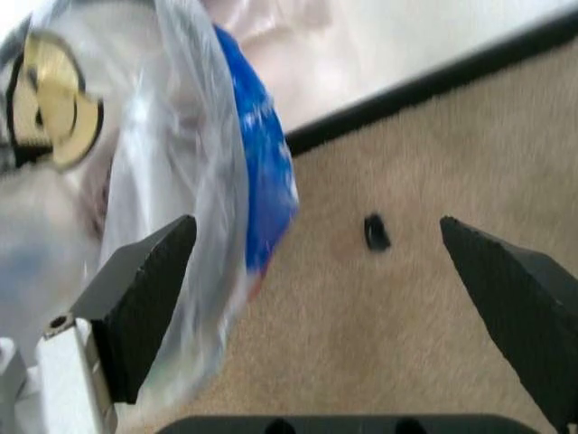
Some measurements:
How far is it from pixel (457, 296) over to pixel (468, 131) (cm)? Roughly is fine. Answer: 20 cm
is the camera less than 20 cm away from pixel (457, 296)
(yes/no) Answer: No
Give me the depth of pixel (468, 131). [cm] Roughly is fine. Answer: 45 cm
